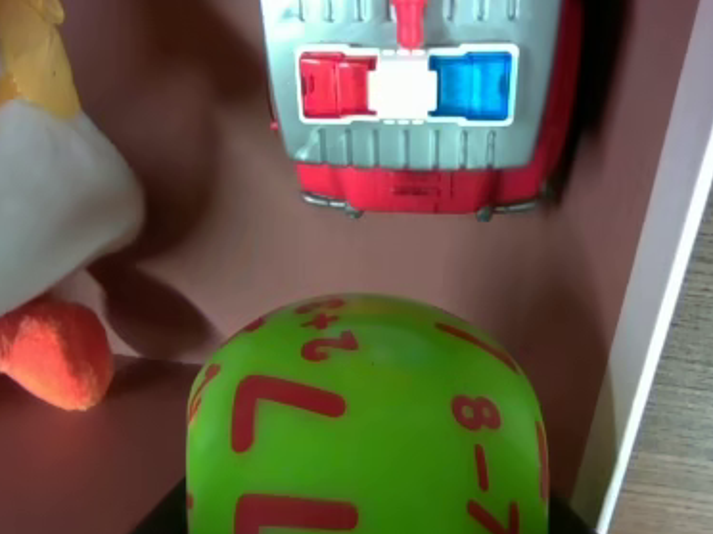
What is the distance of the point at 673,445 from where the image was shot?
0.610 ft

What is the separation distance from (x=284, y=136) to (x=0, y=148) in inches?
2.67

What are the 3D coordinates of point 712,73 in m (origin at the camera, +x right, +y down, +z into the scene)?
(0.037, -0.020, 0.063)

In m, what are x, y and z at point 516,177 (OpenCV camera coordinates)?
(0.029, -0.016, 0.110)

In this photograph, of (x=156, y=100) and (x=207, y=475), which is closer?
(x=207, y=475)

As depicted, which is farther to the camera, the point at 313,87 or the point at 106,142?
the point at 106,142

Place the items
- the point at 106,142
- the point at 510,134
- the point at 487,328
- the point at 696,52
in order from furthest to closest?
the point at 487,328, the point at 106,142, the point at 510,134, the point at 696,52

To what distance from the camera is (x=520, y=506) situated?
72 millimetres

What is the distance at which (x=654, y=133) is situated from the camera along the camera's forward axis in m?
0.08

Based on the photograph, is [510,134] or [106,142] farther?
[106,142]

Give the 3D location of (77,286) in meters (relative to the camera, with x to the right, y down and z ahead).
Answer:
(-0.081, 0.006, 0.184)

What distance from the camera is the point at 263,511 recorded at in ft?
0.22

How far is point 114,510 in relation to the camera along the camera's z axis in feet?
0.49

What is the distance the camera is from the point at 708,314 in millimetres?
167

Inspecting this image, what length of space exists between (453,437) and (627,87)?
59mm

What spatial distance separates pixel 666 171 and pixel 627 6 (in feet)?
0.12

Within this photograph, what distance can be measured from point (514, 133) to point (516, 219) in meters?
0.08

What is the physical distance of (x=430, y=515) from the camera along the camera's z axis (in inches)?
2.67

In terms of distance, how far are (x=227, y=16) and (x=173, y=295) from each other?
0.08 metres

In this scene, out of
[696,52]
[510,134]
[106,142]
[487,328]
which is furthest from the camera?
[487,328]

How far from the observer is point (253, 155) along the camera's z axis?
0.17m

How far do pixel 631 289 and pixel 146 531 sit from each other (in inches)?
2.61

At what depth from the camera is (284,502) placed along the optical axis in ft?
0.22
